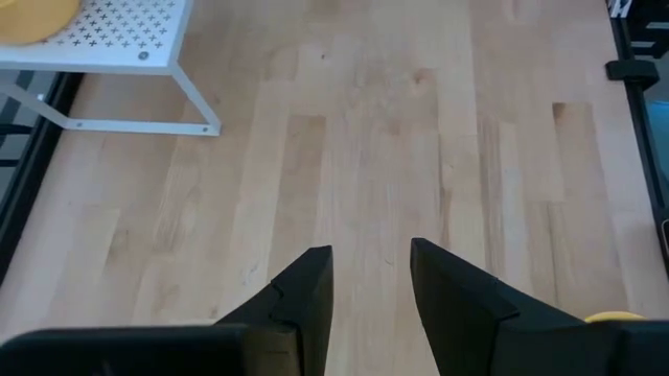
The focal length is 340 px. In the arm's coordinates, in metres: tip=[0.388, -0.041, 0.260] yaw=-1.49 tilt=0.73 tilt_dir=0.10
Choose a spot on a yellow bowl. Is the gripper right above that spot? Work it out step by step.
Yellow bowl: pixel (33, 19)
Going straight down, the gripper lands at: (352, 303)
Offset right in the picture: about -0.274 m
Offset up in the picture: about 0.222 m
Picture right, in the arm's axes = (cos(yaw), sin(yaw)) = (cos(-1.49), sin(-1.49)) = (0.081, -0.997)
Picture up, in the arm's axes = (-sin(yaw), cos(yaw)) = (0.997, 0.081)
Move = offset right * picture right + offset up * picture up = -0.274 * (0.081, -0.997) + 0.222 * (0.997, 0.081) = (0.199, 0.291) m
Target = tip + move = (0.388, -0.041) + (0.199, 0.291) = (0.587, 0.250) m
Distance to move = sqrt(0.199^2 + 0.291^2) = 0.353 m
Lined up (within 0.02 m)? 0.353 >= 0.02, so no
